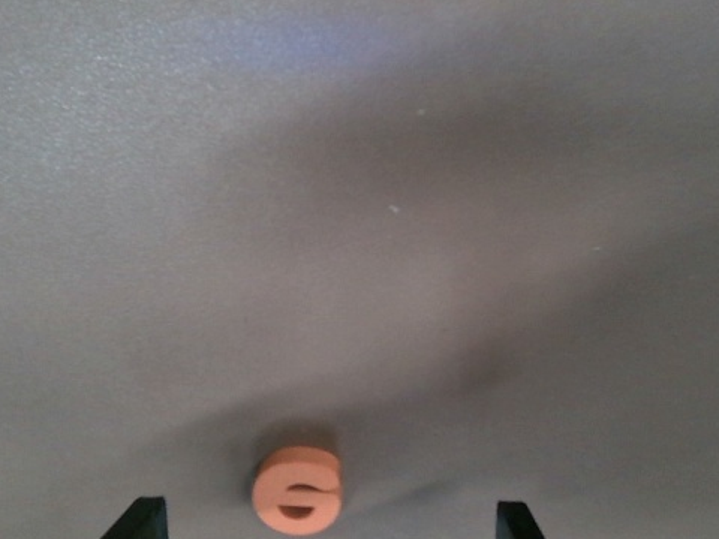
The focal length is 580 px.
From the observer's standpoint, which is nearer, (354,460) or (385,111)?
(385,111)

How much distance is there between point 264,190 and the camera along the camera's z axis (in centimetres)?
14.7

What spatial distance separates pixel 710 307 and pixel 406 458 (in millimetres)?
93

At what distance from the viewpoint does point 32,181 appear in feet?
0.486

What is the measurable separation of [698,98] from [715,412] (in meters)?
0.087

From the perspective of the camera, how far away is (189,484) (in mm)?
171

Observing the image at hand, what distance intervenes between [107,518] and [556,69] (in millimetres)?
179

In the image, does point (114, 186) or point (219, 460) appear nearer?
point (114, 186)

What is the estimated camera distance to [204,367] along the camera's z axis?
16.0 cm

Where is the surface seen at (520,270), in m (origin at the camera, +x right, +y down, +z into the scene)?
(0.042, 0.000, 0.150)

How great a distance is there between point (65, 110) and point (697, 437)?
19.1cm

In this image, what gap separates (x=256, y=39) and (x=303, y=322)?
0.070m

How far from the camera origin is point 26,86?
142 mm

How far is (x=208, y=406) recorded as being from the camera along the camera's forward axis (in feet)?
0.536

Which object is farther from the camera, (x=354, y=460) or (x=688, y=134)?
(x=354, y=460)

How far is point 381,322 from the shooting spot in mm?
155

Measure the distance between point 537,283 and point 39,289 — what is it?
132 mm

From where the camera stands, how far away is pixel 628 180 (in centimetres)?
14.3

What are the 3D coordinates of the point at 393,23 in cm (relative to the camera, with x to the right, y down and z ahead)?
(0.8, -5.6, 13.6)

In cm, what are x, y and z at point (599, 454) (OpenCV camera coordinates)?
(7.0, 5.4, 16.4)

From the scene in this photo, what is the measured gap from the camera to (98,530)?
6.94 inches
